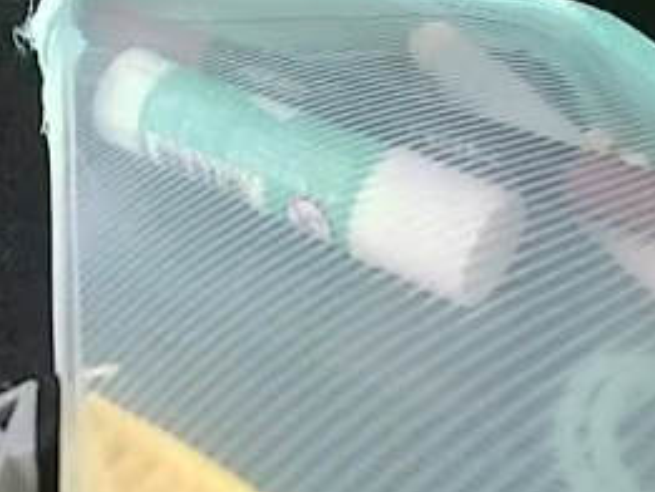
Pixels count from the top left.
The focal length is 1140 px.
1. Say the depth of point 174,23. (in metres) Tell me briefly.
About 0.21 metres from the camera.
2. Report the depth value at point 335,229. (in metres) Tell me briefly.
0.20 metres or so.
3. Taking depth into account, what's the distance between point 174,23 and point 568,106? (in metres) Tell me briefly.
Best guess: 0.07 metres.
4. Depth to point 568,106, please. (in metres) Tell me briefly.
Depth: 0.22 metres.
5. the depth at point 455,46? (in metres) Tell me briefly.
0.22 metres.
